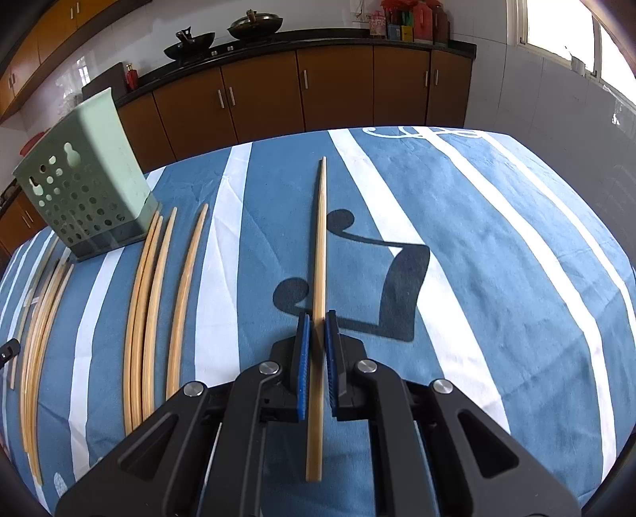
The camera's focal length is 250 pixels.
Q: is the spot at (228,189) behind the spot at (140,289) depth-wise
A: yes
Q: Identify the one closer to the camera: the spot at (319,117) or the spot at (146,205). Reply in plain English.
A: That would be the spot at (146,205).
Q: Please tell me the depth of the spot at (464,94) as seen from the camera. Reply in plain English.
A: Approximately 44.8 inches.
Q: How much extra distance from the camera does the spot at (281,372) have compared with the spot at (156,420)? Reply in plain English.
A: Roughly 1.1 inches.
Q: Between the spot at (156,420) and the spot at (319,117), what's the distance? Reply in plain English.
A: About 54.5 inches.
